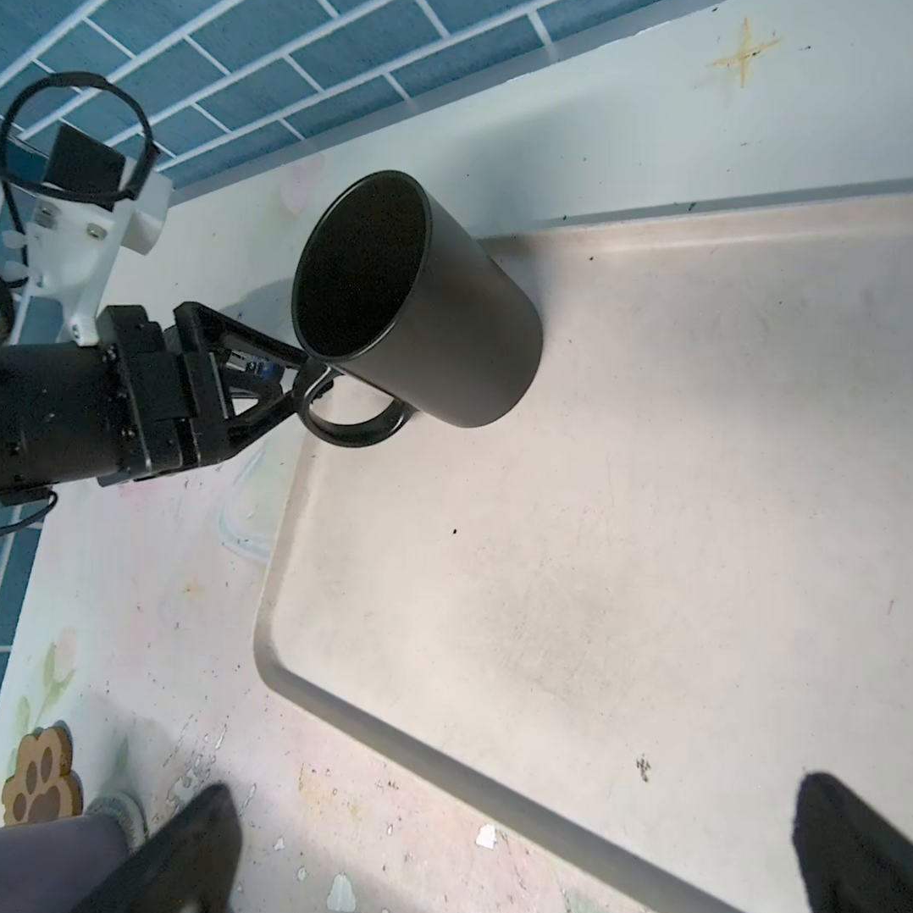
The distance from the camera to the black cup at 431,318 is nine inches.
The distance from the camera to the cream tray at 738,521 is nine inches.
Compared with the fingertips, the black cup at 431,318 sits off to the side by one inch to the left.
